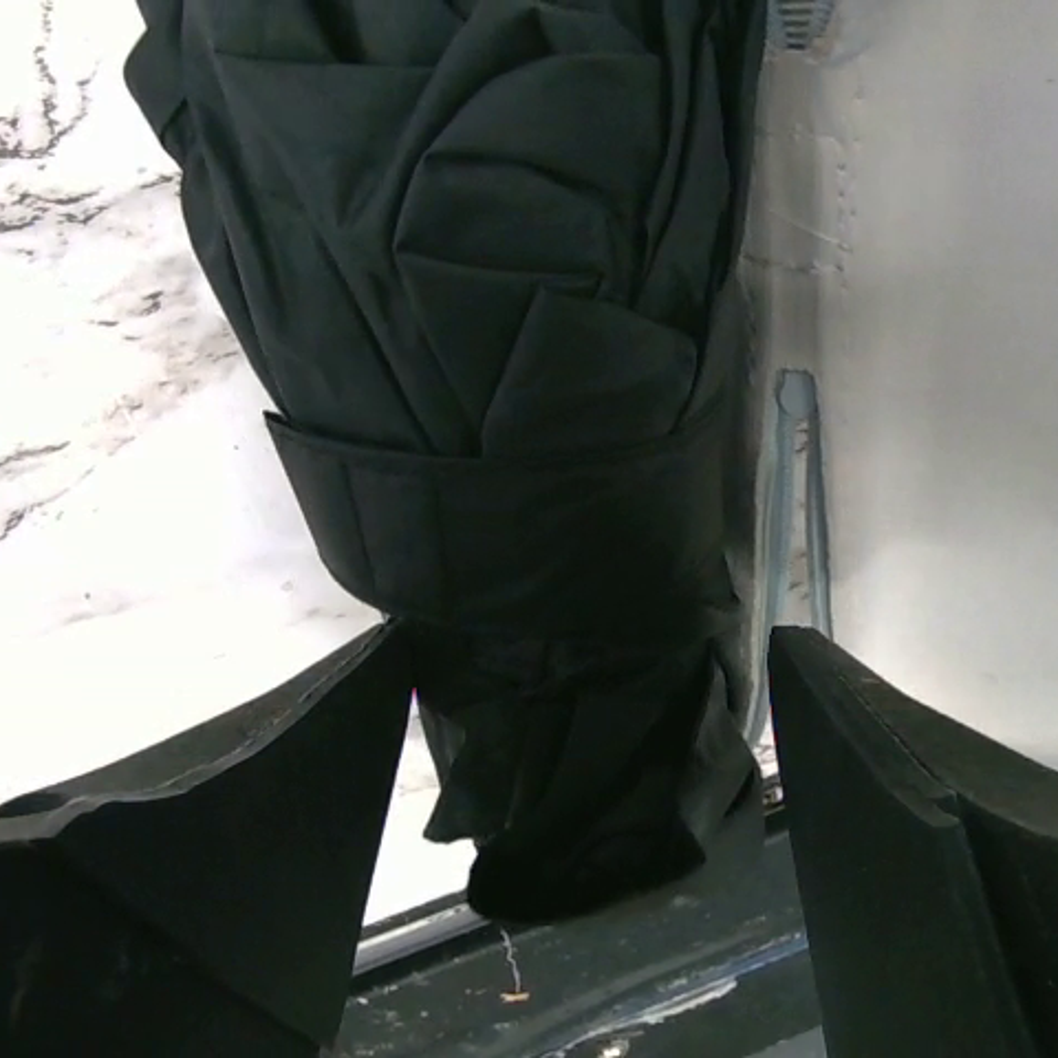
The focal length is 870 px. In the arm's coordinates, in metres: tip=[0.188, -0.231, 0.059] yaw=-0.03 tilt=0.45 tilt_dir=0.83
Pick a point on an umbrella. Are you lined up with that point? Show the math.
Umbrella: at (463, 210)
Spot straight below the gripper: (597, 648)
Gap right in the image ~ -0.015 m
Gap up in the image ~ 0.074 m
Image right, in the arm's axes = (cos(yaw), sin(yaw)) = (cos(-0.03), sin(-0.03)) = (1.000, -0.030)
Image up, in the arm's axes = (-sin(yaw), cos(yaw)) = (0.030, 1.000)
Move = gap right * image right + gap up * image up = -0.015 * (1.000, -0.030) + 0.074 * (0.030, 1.000) = (-0.013, 0.074) m
New position = tip + move = (0.188, -0.231) + (-0.013, 0.074) = (0.175, -0.157) m
Distance to move = sqrt((-0.013)**2 + 0.074**2) = 0.075 m
Lined up (within 0.02 m)? 0.075 >= 0.02, so no
